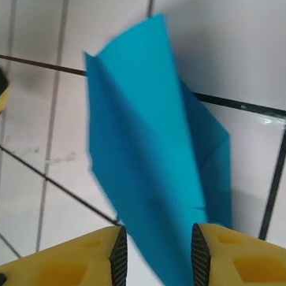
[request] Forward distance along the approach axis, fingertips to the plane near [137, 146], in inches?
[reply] 3.2 inches
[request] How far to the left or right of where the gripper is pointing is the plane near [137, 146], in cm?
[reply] left 1.1 centimeters
